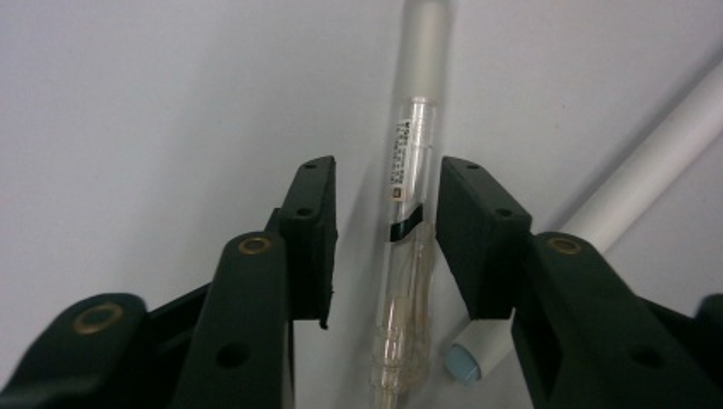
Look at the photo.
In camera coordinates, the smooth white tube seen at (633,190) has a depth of 4.2in.
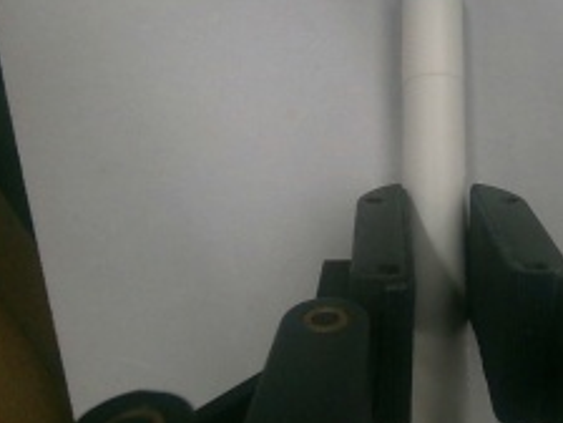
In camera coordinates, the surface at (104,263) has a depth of 4.7in.
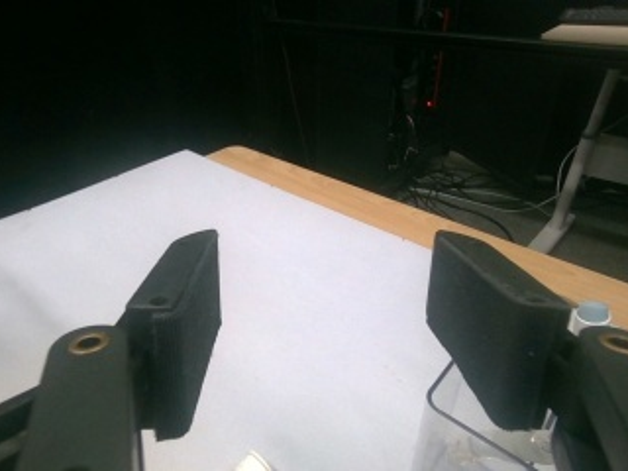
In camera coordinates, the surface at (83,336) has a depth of 2.4in.
